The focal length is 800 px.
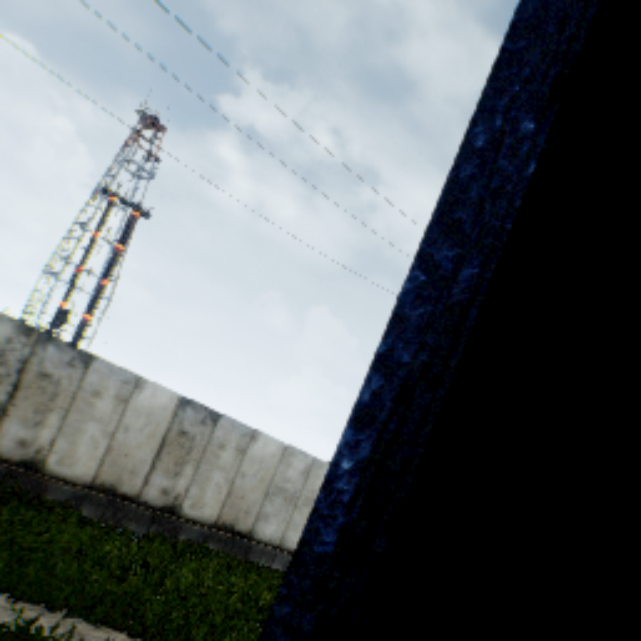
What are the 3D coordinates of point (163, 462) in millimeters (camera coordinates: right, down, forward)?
(-3837, 3762, 21091)

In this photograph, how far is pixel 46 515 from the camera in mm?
15812

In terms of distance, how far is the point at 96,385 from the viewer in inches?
785

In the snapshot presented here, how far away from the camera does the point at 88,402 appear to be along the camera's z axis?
65.1ft

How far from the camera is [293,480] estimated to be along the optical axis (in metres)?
23.7

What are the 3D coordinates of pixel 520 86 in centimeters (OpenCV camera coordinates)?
(42, -47, 170)

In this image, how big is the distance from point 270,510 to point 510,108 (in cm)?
2250

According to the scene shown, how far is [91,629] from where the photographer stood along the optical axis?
9.69m

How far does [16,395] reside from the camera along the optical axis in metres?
18.8

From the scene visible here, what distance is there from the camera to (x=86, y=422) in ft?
65.0

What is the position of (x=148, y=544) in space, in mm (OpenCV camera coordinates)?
(-3518, 4821, 17224)

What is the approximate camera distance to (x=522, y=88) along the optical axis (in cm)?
169

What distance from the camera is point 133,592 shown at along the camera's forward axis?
1208 cm

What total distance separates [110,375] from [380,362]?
19.2 meters
